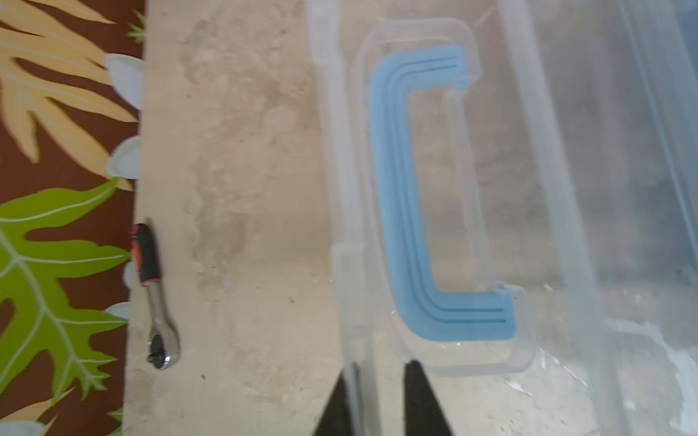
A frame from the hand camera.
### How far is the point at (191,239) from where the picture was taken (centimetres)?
36.5 cm.

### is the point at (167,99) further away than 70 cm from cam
No.

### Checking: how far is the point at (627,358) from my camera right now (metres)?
0.169 m.

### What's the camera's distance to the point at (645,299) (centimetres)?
16.6 cm.

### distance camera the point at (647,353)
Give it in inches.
6.5 in.

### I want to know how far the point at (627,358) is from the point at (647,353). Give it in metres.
0.010 m.

